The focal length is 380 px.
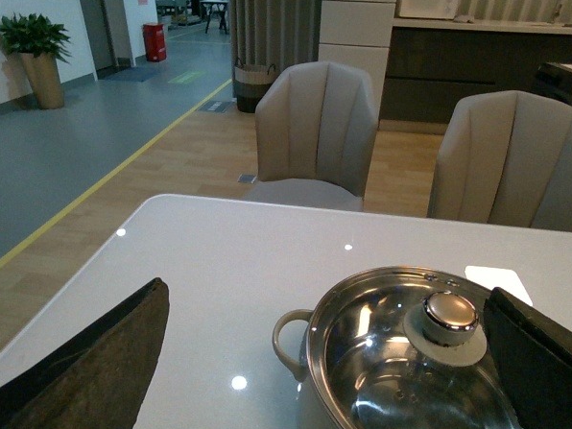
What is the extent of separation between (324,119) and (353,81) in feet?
0.608

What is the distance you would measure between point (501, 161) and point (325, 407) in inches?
43.42

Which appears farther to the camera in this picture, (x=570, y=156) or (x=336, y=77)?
(x=336, y=77)

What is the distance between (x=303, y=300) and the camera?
60.2 centimetres

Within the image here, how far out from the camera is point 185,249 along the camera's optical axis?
721mm

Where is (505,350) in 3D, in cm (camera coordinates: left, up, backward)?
(-5.2, -3.3, -9.0)

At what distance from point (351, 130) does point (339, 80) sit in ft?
0.589

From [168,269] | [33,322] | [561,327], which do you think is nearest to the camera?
[561,327]

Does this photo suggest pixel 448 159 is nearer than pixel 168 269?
No

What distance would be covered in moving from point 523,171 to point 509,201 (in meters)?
0.103

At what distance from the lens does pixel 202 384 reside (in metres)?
0.464

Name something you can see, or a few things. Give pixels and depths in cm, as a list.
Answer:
- lid knob [450, 316]: 33.1 cm
- pot [344, 348]: 41.4 cm

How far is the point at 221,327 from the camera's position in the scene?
0.549 meters

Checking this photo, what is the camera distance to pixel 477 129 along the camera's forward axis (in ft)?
3.693

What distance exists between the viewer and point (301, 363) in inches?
14.42

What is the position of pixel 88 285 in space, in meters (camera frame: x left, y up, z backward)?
(0.322, -0.116, -0.625)

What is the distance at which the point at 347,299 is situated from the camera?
41.8 cm

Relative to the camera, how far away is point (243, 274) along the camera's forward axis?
66.1 centimetres
